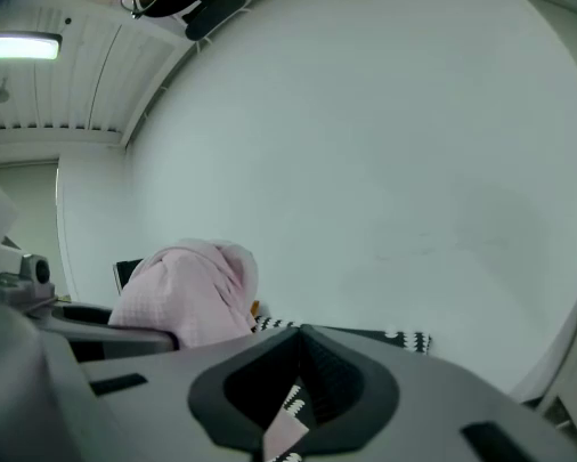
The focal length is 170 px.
The distance between the camera and pixel 262,163 comes out to seventy-five centimetres.
The distance from the camera to pixel 444,289 is forty-two centimetres.
The range from the camera to pixel 246,191 is eighty-one centimetres.
